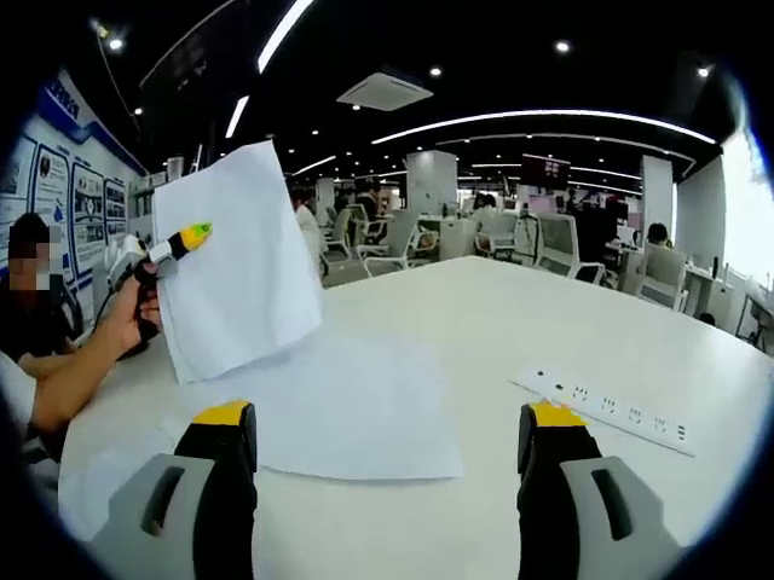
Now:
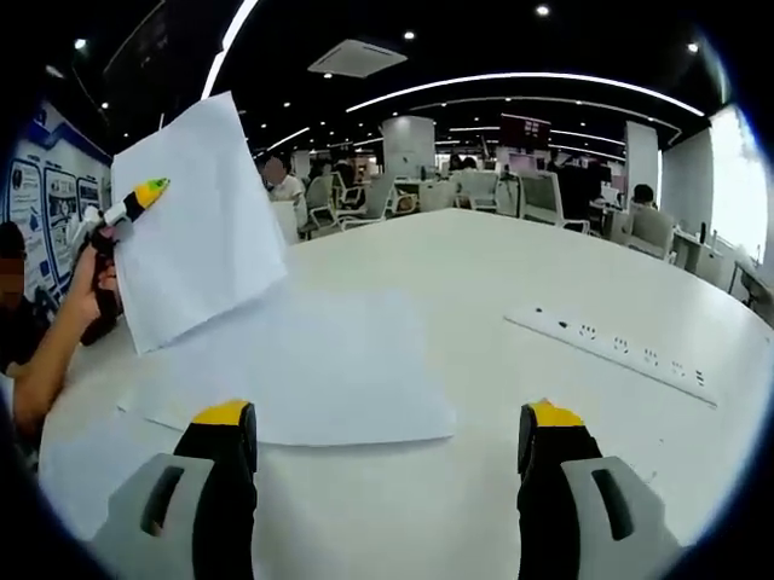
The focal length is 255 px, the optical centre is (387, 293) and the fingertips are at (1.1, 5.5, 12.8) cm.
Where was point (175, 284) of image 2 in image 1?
[219, 326]
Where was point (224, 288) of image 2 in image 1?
[263, 333]
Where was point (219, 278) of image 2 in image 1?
[259, 323]
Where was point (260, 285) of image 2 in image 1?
[298, 333]
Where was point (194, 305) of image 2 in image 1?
[234, 345]
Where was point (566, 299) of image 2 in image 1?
[570, 358]
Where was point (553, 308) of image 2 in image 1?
[554, 370]
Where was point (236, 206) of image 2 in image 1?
[277, 256]
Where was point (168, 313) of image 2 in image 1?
[210, 350]
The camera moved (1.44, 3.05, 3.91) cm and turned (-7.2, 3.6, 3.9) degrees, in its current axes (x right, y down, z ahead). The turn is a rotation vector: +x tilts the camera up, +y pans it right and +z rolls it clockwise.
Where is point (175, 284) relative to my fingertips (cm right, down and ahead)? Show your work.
Same point in image 1: (219, 326)
Lens distortion: too large to triangulate
Depth by eye ~ 19.8 cm
Right of the camera ~ -22.1 cm
Down from the camera ~ -0.9 cm
Offset = (right, down, depth) - fingertips = (-22.1, -0.9, 19.8) - (1.1, 5.5, 12.8) = (-23.2, -6.4, 7.0) cm
Between the fingers? no
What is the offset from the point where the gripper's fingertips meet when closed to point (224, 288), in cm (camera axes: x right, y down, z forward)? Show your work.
Same point in image 1: (263, 333)
Lens distortion: too large to triangulate
Depth by eye ~ 22.6 cm
Right of the camera ~ -16.9 cm
Down from the camera ~ -0.6 cm
Offset = (right, down, depth) - fingertips = (-16.9, -0.6, 22.6) - (1.1, 5.5, 12.8) = (-18.0, -6.1, 9.8) cm
Between the fingers? no
